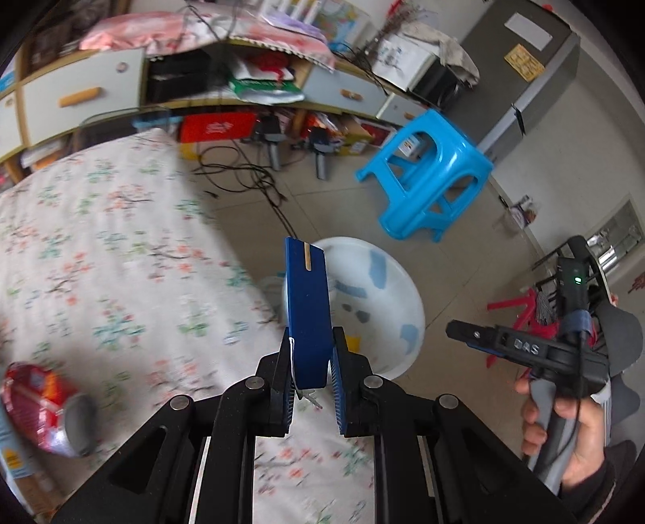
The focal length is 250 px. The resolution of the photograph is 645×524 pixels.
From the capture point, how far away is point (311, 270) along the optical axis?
0.123m

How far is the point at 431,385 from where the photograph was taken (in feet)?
2.191

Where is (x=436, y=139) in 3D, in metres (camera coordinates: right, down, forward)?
(0.439, -0.477, 0.725)

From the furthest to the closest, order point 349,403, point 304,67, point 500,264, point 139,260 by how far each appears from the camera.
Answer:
point 500,264 → point 304,67 → point 139,260 → point 349,403

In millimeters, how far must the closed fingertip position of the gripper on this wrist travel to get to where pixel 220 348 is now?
103

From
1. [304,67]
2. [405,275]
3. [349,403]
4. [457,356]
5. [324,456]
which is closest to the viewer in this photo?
[349,403]

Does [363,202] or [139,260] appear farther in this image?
[363,202]

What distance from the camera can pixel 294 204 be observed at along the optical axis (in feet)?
2.597

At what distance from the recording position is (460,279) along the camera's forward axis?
1.049 meters

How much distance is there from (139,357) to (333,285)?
0.925ft

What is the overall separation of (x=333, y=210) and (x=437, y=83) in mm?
997

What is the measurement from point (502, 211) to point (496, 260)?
1558 mm

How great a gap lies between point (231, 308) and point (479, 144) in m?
1.774

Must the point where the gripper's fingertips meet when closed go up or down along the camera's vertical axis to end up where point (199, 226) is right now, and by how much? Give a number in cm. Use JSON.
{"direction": "up", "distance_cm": 8.2}

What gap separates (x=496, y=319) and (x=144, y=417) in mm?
1448

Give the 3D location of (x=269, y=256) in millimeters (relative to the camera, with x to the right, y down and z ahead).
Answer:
(-123, -39, 651)

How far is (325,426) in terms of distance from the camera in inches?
7.33

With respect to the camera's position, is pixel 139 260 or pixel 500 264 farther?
pixel 500 264

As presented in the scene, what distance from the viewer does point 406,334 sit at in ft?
1.049

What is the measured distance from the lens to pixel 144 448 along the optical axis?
4.1 cm

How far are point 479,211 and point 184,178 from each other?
224.6 cm

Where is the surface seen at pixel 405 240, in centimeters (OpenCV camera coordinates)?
(37.7, -13.1, 98.4)

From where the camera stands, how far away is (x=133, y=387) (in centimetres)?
13.9

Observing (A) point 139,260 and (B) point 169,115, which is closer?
(A) point 139,260

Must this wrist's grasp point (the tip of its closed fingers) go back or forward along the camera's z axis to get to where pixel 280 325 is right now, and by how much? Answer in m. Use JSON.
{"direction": "forward", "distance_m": 0.097}

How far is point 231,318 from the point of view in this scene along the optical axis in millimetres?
206

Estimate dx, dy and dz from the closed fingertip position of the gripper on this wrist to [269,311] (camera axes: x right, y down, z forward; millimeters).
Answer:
(-44, 3, 99)
